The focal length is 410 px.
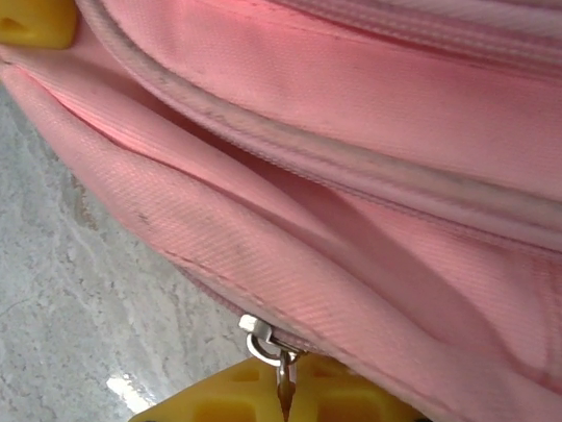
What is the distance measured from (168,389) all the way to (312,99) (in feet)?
0.388

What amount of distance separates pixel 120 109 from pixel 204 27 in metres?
0.022

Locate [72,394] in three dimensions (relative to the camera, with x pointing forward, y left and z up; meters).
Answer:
(0.147, 0.077, -0.068)

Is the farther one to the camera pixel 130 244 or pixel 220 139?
pixel 130 244

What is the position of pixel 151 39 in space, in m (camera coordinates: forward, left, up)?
(0.076, 0.024, 0.032)

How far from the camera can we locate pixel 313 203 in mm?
72

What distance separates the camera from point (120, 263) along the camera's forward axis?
158mm

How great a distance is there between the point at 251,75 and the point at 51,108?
41 millimetres

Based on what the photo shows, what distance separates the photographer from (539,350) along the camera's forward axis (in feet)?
0.204

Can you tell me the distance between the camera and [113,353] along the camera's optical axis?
0.486ft

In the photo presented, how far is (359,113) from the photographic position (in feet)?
0.217

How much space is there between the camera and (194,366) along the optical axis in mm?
142

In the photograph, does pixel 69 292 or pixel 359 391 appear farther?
pixel 69 292

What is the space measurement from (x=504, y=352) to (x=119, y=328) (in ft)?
0.432

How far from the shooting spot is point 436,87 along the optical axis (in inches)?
2.55

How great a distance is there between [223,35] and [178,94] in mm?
13

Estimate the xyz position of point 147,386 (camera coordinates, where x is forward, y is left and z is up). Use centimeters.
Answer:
(14.3, 4.8, -6.2)

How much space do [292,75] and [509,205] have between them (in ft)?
0.132

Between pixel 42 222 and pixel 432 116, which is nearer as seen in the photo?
pixel 432 116

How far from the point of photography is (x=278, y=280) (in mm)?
63

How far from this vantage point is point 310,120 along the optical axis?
68 millimetres
